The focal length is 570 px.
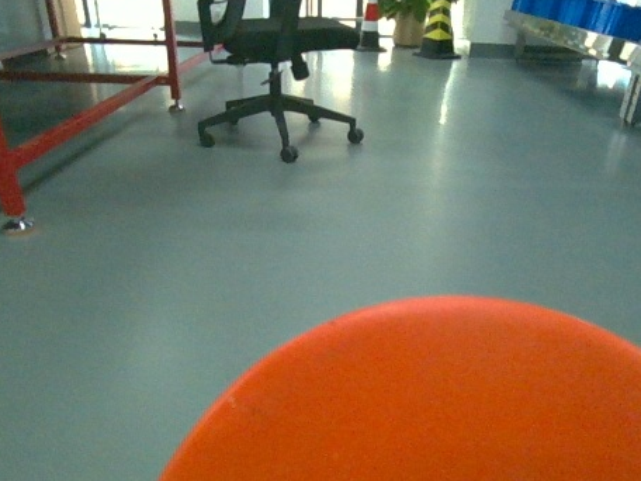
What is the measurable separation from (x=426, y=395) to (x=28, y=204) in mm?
1867

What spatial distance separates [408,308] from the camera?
0.319 feet

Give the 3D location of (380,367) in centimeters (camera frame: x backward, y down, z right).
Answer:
(-8.9, 2.0, 0.9)

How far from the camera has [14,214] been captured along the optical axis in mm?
1541

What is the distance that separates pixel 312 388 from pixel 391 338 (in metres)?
0.015

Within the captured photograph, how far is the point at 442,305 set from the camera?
9.8 centimetres

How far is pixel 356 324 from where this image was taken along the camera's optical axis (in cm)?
9.6

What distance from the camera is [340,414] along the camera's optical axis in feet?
0.278

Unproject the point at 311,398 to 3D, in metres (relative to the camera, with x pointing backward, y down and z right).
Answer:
(-0.087, 0.025, -0.002)

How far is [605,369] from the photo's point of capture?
0.086 meters

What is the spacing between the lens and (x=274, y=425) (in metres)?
0.084

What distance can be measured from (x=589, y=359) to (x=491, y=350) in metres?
0.015

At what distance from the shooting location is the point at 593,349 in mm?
88

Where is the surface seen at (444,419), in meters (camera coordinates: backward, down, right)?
(-0.083, 0.027, 0.019)

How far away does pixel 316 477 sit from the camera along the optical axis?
0.259 feet
